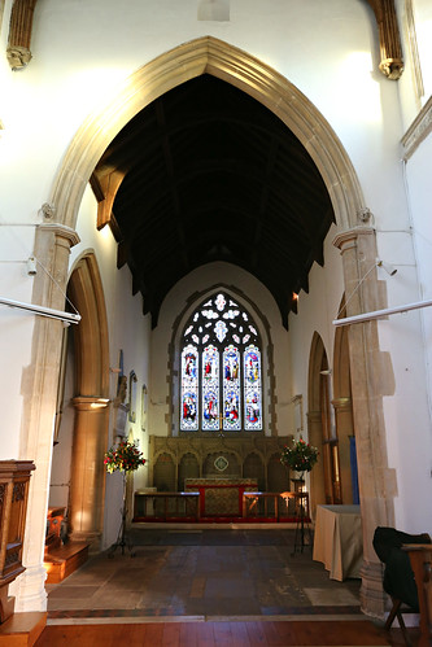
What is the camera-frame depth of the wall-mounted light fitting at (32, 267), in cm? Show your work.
Opposite edges: (32, 256), (32, 276)
Physical span parallel to the image plane ≈ 17.9 cm
Apparent span = 276 - 256 = 20 px
Focal length ≈ 520 px
Depth = focal length · physical span / apparent span = 520 · 17.9 / 20 = 465.4 cm
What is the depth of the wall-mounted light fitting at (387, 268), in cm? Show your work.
Opposite edges: (376, 259), (396, 274)
Physical span parallel to the image plane ≈ 22.4 cm
Apparent span = √((396 - 376)² + (274 - 259)²) = 25 px
Depth = focal length · physical span / apparent span = 520 · 22.4 / 25 = 465.9 cm
